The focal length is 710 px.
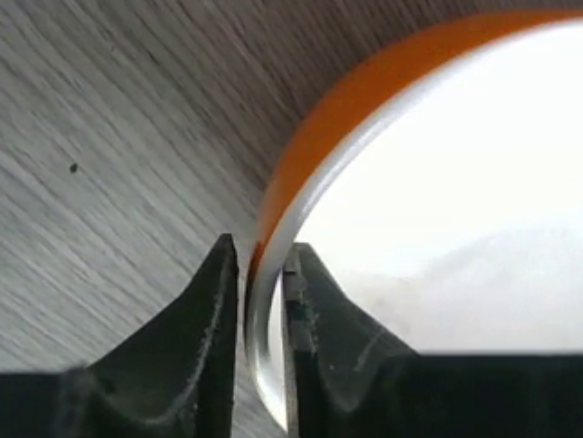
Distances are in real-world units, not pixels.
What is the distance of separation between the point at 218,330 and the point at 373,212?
88 mm

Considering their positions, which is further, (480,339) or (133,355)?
(480,339)

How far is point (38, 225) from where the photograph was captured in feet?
0.56

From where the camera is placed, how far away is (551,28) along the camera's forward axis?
118mm

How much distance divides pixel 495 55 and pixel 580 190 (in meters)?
0.07

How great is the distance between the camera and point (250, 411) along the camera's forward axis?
23.6 centimetres

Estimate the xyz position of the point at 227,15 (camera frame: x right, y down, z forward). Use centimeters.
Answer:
(-1.4, -4.5, 15.5)

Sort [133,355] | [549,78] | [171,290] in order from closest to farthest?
[133,355] < [549,78] < [171,290]

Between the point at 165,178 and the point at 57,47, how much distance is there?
0.138ft

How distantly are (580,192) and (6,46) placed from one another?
137mm

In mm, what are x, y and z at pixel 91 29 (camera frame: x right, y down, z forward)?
(-43, -40, 148)

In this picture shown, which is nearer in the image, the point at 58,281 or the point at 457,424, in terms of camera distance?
the point at 457,424

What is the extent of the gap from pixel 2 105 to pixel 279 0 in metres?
0.07

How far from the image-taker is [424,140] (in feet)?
0.56

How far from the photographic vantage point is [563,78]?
151mm

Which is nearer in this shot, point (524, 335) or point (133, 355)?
point (133, 355)

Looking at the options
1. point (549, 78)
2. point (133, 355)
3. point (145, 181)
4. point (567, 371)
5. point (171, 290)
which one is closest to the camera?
point (567, 371)

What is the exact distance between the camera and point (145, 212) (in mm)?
179

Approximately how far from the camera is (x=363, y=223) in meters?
0.18

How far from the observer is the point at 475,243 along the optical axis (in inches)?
7.38

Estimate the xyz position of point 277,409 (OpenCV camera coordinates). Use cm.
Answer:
(-0.3, 4.0, 15.2)

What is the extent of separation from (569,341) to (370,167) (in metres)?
0.07

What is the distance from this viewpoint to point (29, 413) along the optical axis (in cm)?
3.4
